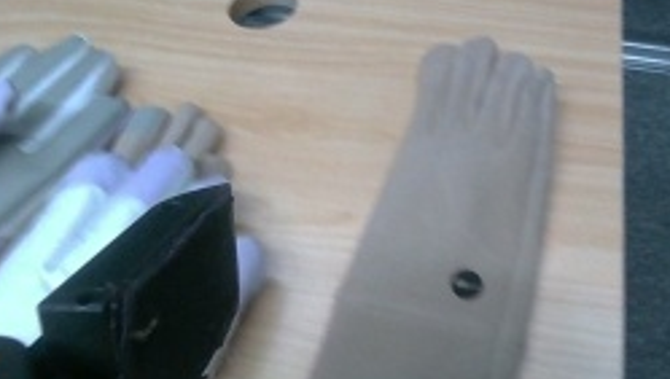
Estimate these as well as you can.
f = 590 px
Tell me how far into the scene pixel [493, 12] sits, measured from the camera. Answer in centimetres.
Roughly 39.7 cm from the viewpoint.
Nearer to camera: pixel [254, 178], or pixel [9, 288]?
Pixel [9, 288], I think.
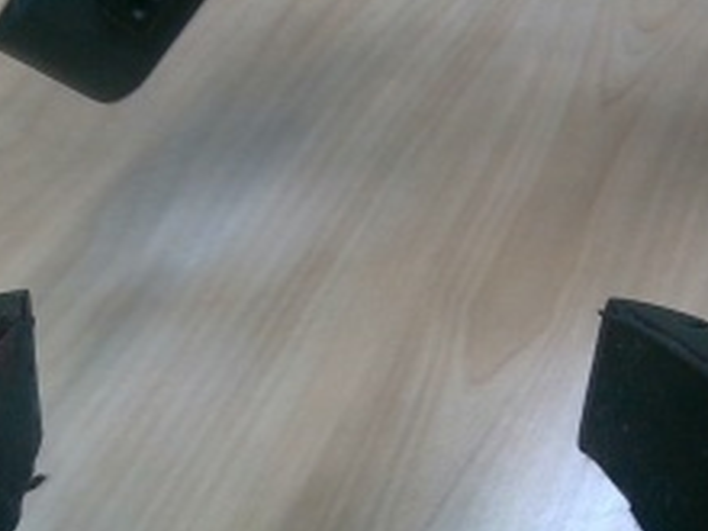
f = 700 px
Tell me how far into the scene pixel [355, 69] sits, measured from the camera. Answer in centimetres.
Roughly 27.6 cm from the viewpoint.
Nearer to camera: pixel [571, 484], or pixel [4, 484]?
Pixel [4, 484], I think.
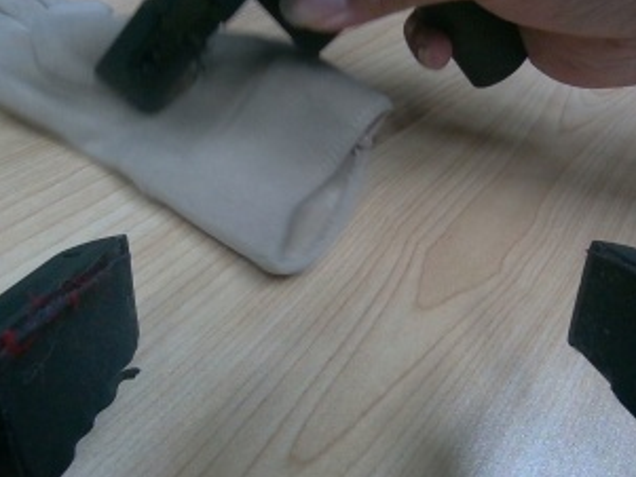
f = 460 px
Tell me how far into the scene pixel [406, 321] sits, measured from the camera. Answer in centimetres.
Roughly 13.8 cm from the viewpoint.
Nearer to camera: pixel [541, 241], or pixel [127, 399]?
Pixel [127, 399], I think.
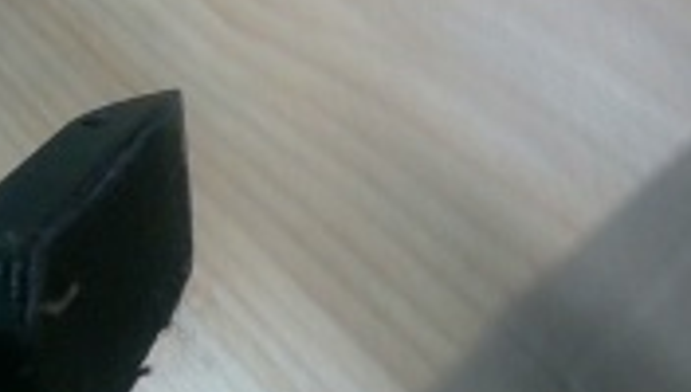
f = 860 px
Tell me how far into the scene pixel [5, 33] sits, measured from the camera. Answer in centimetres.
Roughly 23.8 cm from the viewpoint.
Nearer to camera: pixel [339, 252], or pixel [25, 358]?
Pixel [25, 358], I think.
